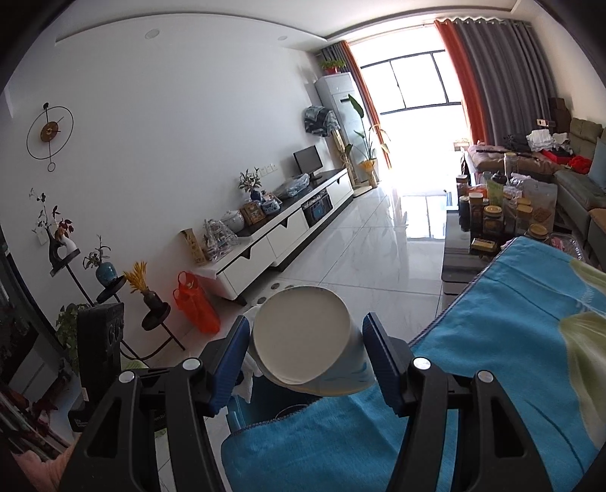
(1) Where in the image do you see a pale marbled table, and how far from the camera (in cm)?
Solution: I can't see the pale marbled table here.
(2) Relative to the camera, is pixel <286, 132> farther off than the low coffee table? Write 1 for yes and 0 for no.
Solution: 1
(3) Tell me which of pixel <436, 92> and pixel <215, 176> sits nearer to the lens. Reply in plain English.
Solution: Looking at pixel <436, 92> and pixel <215, 176>, what sits nearer the lens is pixel <215, 176>.
(4) The white paper cup: more than 6cm from the lens or not? Write 1 for yes and 0 for no.
Solution: 1
(5) Range to the white TV cabinet? Reply in plain English.
Solution: The white TV cabinet lies at roughly 189cm from the camera.
